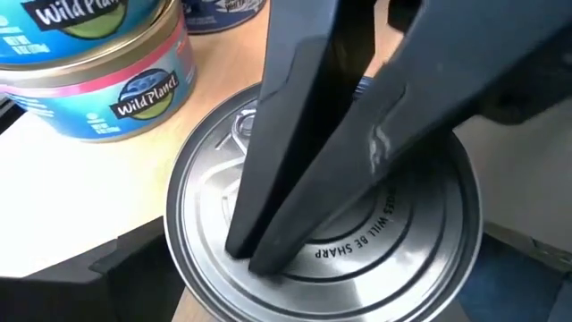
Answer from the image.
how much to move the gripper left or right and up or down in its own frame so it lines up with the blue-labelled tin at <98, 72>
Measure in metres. 0.079 metres to the left and 0.051 metres up
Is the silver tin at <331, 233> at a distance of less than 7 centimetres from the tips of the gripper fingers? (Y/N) Y
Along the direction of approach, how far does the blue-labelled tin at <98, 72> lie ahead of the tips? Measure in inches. 0.5 inches
